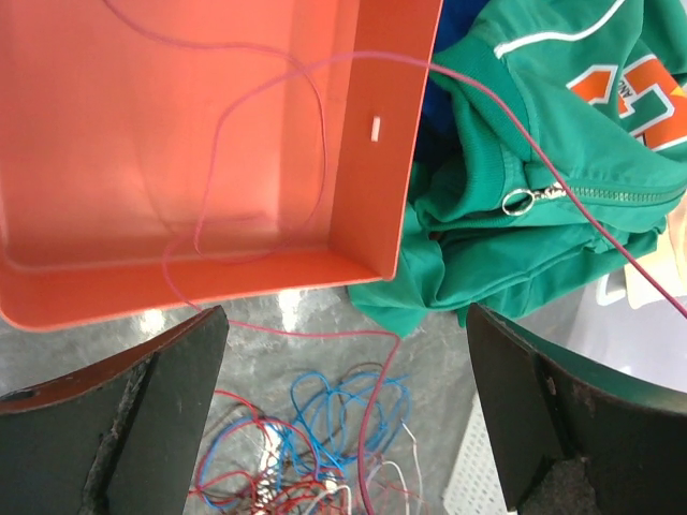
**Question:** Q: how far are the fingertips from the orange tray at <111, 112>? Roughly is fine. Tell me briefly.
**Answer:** 6 inches in a straight line.

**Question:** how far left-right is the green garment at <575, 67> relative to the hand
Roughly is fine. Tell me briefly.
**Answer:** 6 inches right, roughly.

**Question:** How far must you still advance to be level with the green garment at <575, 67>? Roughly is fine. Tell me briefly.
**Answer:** About 8 inches, forward only.

